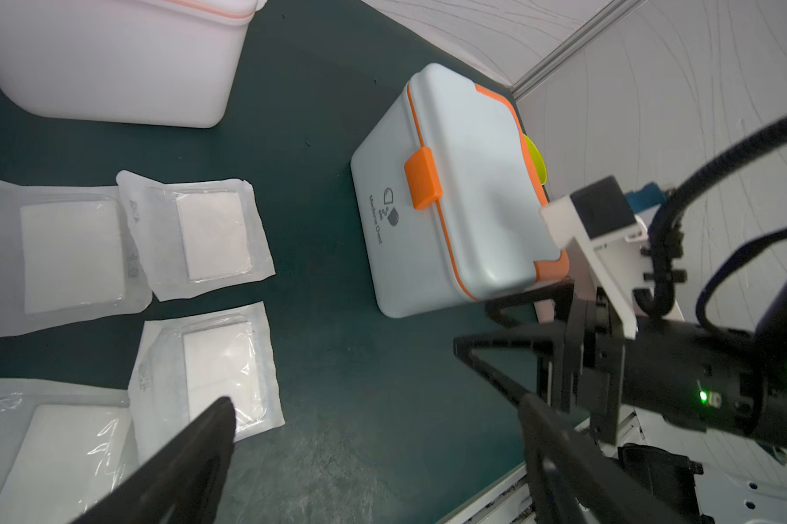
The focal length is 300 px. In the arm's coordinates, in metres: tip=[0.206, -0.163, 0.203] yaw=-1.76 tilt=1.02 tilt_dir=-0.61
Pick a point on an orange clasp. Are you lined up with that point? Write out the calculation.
Orange clasp: at (422, 183)
Spot straight below the gripper: (245, 406)
Error right in the picture ≈ 0.098 m
Error up in the picture ≈ 0.169 m
Picture right, in the arm's axes = (cos(yaw), sin(yaw)) = (cos(-1.76), sin(-1.76)) = (-0.188, -0.982)
Picture up, in the arm's axes = (-sin(yaw), cos(yaw)) = (0.982, -0.188)
Move = error right × picture right + error up × picture up = 0.098 × (-0.188, -0.982) + 0.169 × (0.982, -0.188) = (0.148, -0.128) m
New position = tip + move = (0.206, -0.163) + (0.148, -0.128) = (0.354, -0.291) m
Length of the move = √(0.148² + (-0.128)²) = 0.196 m
Lined up (within 0.02 m)? 0.196 ≥ 0.02, so no
